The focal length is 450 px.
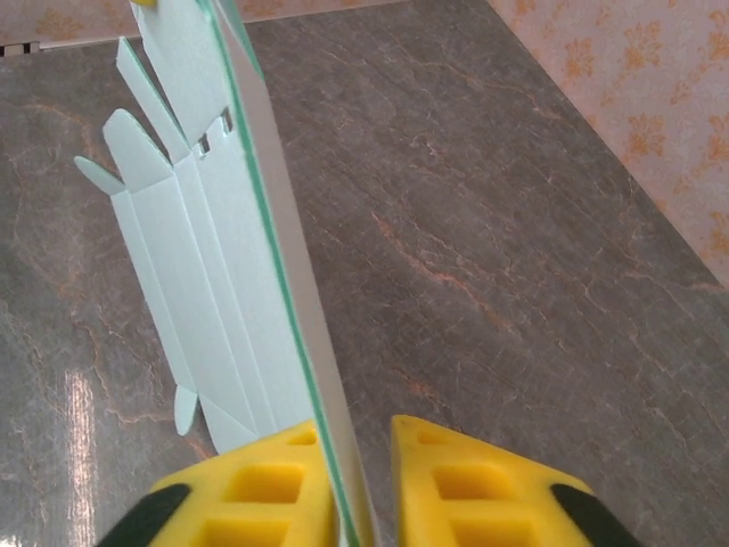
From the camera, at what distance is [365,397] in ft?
1.219

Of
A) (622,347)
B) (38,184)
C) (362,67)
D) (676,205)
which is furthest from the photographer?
(362,67)

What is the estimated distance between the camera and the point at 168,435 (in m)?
0.344

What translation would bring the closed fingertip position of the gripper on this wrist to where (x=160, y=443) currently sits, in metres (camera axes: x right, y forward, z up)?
(-0.162, 0.247, -0.099)

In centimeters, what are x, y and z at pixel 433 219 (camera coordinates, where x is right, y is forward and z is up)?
(6.7, 46.8, 5.3)

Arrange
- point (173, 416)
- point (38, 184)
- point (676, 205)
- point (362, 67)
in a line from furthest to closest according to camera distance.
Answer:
point (362, 67) > point (676, 205) > point (38, 184) > point (173, 416)

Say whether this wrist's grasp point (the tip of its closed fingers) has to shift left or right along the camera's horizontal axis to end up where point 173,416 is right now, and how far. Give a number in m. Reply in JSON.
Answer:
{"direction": "left", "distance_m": 0.155}

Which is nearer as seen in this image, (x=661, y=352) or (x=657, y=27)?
(x=661, y=352)

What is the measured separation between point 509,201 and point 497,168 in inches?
1.90

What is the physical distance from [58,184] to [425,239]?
38.0 centimetres

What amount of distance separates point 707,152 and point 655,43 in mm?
129

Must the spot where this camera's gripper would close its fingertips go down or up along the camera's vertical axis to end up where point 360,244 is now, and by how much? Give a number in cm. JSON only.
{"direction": "up", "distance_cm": 6.1}

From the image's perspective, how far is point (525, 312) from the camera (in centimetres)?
42.2

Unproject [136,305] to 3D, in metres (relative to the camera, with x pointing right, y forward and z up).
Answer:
(-0.207, 0.393, -0.032)

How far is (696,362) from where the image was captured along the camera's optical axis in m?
0.411

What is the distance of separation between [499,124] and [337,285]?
11.83 inches

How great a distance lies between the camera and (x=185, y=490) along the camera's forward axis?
63mm

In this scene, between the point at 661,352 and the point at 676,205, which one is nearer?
the point at 661,352

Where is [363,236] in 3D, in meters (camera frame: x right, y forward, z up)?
(-0.005, 0.451, 0.034)

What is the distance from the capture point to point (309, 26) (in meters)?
0.616

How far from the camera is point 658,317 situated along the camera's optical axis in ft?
1.415

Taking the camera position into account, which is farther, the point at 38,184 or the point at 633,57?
the point at 633,57

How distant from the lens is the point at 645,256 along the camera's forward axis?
0.466 m

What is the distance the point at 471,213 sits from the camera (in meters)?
0.476

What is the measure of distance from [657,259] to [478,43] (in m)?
0.381

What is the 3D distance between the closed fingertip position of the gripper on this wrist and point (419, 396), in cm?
29.4
